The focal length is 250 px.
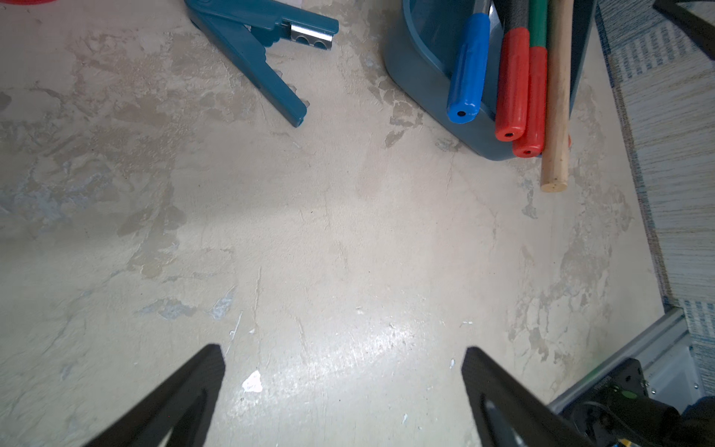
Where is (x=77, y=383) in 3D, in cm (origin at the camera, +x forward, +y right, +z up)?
(18.0, -19.4, -11.3)

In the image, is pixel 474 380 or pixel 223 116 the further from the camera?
pixel 223 116

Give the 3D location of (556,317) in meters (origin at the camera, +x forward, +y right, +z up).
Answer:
(0.372, 0.313, -0.140)

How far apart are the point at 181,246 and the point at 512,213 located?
410mm

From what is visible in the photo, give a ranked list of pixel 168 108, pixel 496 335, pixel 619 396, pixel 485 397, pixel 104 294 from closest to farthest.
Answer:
pixel 485 397 → pixel 104 294 → pixel 168 108 → pixel 496 335 → pixel 619 396

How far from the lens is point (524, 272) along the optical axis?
0.36 meters

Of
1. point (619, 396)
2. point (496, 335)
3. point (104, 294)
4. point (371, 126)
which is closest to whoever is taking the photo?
point (104, 294)

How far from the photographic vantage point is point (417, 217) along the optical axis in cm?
30.1

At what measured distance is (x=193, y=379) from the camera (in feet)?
0.25

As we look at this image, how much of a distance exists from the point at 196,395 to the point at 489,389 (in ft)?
0.31

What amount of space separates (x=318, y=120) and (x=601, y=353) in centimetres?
55.0

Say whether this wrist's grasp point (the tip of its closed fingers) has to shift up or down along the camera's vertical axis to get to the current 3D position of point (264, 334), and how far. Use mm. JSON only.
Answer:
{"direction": "down", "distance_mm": 49}

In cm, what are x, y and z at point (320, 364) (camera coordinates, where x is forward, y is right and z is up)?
(24.2, -2.5, -13.3)

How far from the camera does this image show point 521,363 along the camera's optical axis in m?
0.34

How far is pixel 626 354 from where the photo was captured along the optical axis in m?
0.42

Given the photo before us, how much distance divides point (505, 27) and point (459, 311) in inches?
12.28

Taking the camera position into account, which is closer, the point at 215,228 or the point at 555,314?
the point at 215,228

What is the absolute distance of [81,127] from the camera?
0.640 feet

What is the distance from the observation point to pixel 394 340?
0.895ft

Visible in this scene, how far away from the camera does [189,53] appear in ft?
0.75

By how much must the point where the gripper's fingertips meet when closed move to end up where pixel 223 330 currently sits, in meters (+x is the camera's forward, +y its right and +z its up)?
(0.120, -0.106, -0.041)

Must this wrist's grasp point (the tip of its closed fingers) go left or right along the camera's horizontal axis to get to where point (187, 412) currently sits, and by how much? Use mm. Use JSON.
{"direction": "left", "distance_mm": 48}

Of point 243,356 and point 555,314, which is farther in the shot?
point 555,314

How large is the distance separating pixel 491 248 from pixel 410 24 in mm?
271

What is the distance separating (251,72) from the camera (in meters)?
0.23

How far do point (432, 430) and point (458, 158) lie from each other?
0.31 meters

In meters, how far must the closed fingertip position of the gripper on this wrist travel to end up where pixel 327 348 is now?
0.17
